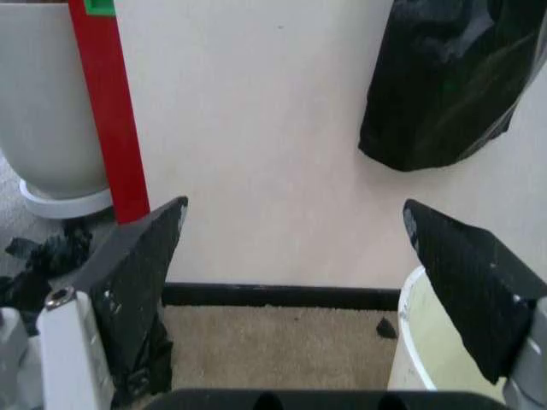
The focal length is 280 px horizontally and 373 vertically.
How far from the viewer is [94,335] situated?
0.228 ft

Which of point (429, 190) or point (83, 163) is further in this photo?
point (83, 163)

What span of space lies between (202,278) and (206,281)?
1.3 centimetres

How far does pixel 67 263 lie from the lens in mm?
750

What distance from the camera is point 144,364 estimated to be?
22.21 inches

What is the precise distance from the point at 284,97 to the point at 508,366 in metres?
0.476

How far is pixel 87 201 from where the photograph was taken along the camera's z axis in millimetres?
855

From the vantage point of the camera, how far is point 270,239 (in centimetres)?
64.2

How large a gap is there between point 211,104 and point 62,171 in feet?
1.818

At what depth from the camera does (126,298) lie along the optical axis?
8.2 cm

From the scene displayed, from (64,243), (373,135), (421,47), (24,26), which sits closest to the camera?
(421,47)

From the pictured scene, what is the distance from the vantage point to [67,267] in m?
0.745

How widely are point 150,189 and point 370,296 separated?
1.843 ft

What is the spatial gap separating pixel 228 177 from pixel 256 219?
9.7 centimetres

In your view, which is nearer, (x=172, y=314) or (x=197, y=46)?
(x=197, y=46)

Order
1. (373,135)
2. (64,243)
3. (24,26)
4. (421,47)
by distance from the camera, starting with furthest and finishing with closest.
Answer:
1. (64,243)
2. (24,26)
3. (373,135)
4. (421,47)

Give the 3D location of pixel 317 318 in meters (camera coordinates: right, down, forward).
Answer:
(0.116, 0.210, 0.699)

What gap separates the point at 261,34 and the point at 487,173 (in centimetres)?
50.4

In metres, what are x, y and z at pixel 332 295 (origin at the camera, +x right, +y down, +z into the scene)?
(0.154, 0.168, 0.705)

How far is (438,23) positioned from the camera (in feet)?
1.239

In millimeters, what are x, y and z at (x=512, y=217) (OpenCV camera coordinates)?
(533, 17, 608)

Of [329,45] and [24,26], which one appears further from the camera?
[24,26]

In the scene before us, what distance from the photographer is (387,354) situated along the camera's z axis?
0.641 meters
